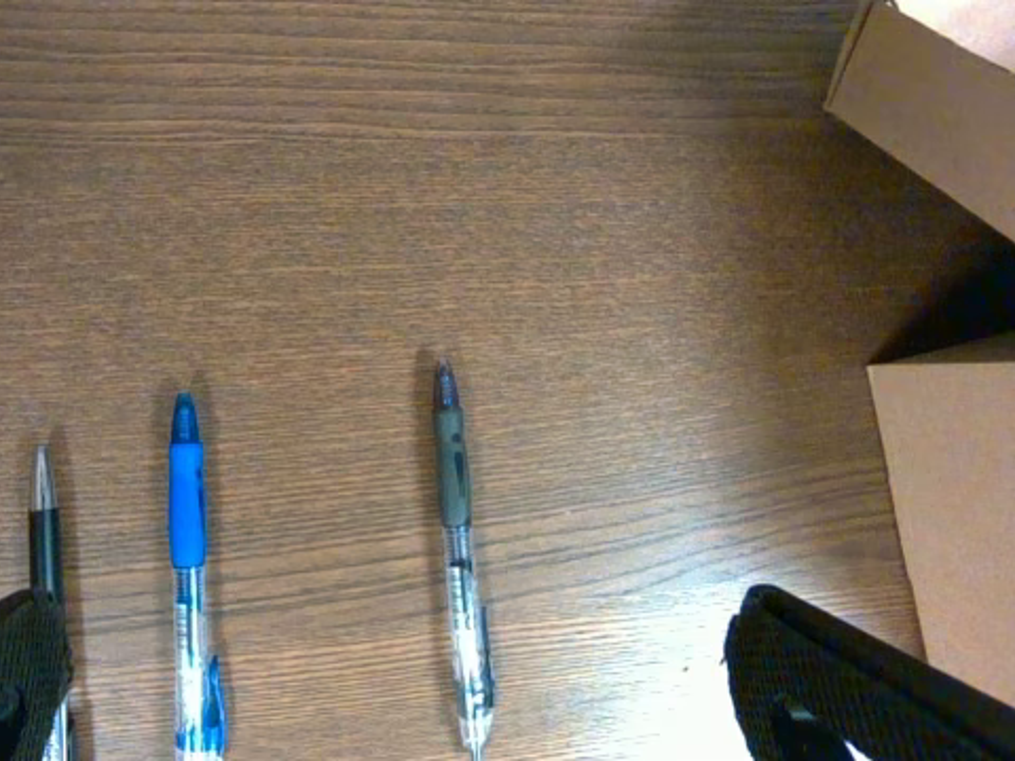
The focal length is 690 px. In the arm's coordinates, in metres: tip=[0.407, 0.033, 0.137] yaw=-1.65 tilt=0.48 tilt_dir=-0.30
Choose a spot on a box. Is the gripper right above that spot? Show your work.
Box: pixel (958, 77)
Where the gripper would land: (357, 481)
Gap right in the picture: about 0.171 m
Gap up in the picture: about 0.126 m
Picture right, in the arm's axes = (cos(yaw), sin(yaw)) = (cos(-1.65), sin(-1.65)) = (-0.079, -0.997)
Picture up, in the arm's axes = (-sin(yaw), cos(yaw)) = (0.997, -0.079)
Move = gap right * picture right + gap up * picture up = 0.171 * (-0.079, -0.997) + 0.126 * (0.997, -0.079) = (0.112, -0.180) m
New position = tip + move = (0.407, 0.033) + (0.112, -0.180) = (0.519, -0.147) m
Length of the move = sqrt(0.112^2 + (-0.180)^2) = 0.212 m
Lined up (within 0.02 m)? 0.212 >= 0.02, so no
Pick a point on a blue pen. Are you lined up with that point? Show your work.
Blue pen: pixel (201, 719)
Where the gripper would land: (357, 481)
Gap right in the picture: about -0.052 m
Gap up in the picture: about -0.079 m
Picture right, in the arm's axes = (cos(yaw), sin(yaw)) = (cos(-1.65), sin(-1.65)) = (-0.079, -0.997)
Picture up, in the arm's axes = (-sin(yaw), cos(yaw)) = (0.997, -0.079)
Move = gap right * picture right + gap up * picture up = -0.052 * (-0.079, -0.997) + (-0.079) * (0.997, -0.079) = (-0.075, 0.058) m
New position = tip + move = (0.407, 0.033) + (-0.075, 0.058) = (0.332, 0.091) m
Length of the move = sqrt((-0.075)^2 + 0.058^2) = 0.095 m
Lined up (within 0.02 m)? 0.095 >= 0.02, so no
